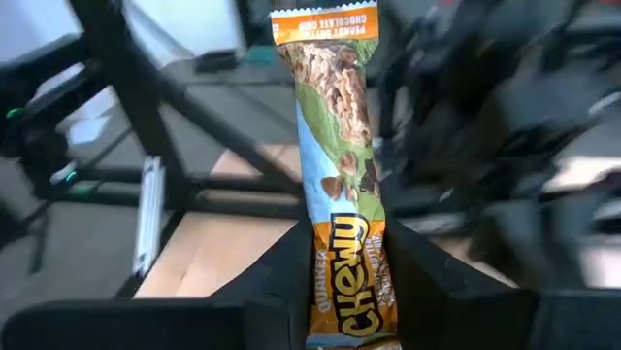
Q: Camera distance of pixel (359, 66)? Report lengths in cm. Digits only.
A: 10.2
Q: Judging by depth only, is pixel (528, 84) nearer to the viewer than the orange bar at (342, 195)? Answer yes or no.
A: no
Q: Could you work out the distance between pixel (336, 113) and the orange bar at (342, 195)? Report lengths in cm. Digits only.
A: 2.6
